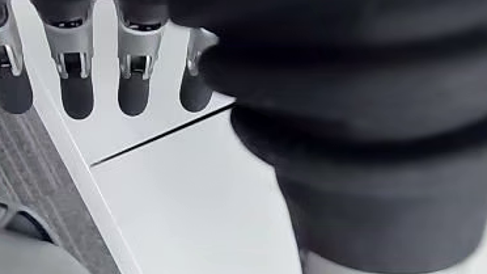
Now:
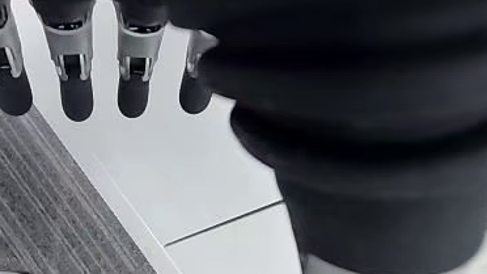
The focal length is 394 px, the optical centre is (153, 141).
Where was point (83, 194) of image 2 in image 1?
hidden
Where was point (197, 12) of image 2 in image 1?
on the gripper
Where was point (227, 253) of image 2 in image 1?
[152, 183]
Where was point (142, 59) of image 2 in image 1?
on the gripper
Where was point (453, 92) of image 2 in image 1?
on the gripper
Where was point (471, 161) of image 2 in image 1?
on the gripper
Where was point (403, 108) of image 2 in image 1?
on the gripper
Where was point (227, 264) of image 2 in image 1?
[150, 194]
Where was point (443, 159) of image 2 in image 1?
on the gripper
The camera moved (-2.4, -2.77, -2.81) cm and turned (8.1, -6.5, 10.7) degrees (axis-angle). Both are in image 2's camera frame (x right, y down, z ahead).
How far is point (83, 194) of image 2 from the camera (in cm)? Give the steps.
In image 1: hidden, so can't triangulate
Estimated depth ≈ 60.7 cm
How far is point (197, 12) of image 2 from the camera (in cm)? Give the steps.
In image 1: it moves with the camera, so can't triangulate
Estimated depth ≈ 5.9 cm
